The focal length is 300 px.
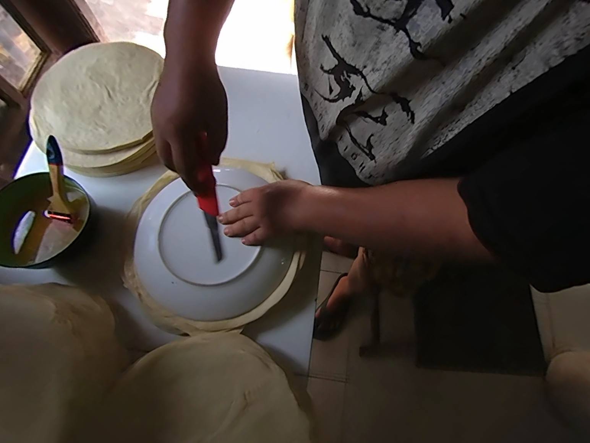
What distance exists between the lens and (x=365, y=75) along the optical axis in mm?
276

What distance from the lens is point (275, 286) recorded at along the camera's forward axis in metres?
0.494

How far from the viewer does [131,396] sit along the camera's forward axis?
39.6cm

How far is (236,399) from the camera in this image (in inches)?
16.67

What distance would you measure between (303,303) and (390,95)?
0.354m

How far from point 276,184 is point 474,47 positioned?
293 millimetres

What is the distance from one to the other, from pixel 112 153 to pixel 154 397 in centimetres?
41.0

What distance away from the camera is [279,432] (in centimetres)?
40.7

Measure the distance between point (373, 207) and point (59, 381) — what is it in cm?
42.0

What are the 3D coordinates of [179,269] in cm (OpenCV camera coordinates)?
(-18.2, 7.6, 47.5)

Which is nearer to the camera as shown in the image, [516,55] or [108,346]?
[516,55]

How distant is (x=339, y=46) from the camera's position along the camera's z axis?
0.292m

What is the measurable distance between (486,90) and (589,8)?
69 mm

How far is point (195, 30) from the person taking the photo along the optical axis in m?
0.307

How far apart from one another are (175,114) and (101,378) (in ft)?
1.113

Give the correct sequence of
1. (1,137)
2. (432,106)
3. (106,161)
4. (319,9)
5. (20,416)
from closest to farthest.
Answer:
(432,106) → (319,9) → (20,416) → (106,161) → (1,137)

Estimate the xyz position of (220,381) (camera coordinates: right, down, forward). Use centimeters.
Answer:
(-10.6, 22.6, 42.8)

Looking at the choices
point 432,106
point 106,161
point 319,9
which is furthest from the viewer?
point 106,161

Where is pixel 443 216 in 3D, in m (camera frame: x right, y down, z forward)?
(0.124, -0.004, 0.254)

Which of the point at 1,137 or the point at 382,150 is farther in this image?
the point at 1,137

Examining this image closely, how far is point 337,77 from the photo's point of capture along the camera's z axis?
1.030ft

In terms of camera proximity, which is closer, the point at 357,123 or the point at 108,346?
the point at 357,123

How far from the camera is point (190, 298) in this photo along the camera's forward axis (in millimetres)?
470
